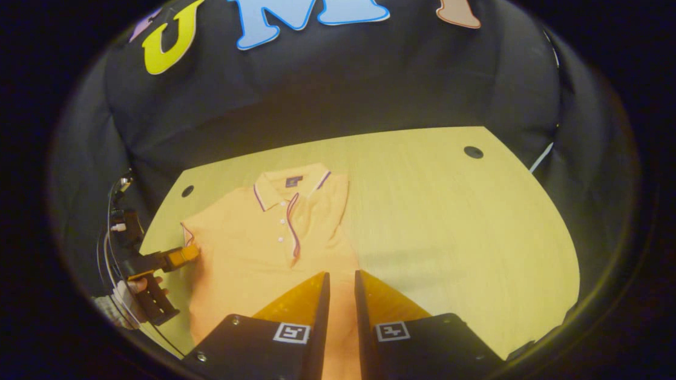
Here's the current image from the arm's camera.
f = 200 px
1. The spot at pixel (226,156): how much farther than the spot at pixel (289,204) in m? No need to be exact.
about 0.23 metres
2. What depth would a depth sensor at the camera report for the spot at pixel (271,96) in m? No need to be exact.
about 0.42 metres
3. is the spot at pixel (445,142) nearer to camera compared to the spot at pixel (387,324)
Reply YES or NO.
NO
4. Need the closer of the spot at pixel (345,194) and the spot at pixel (390,330) to the camera.
the spot at pixel (390,330)
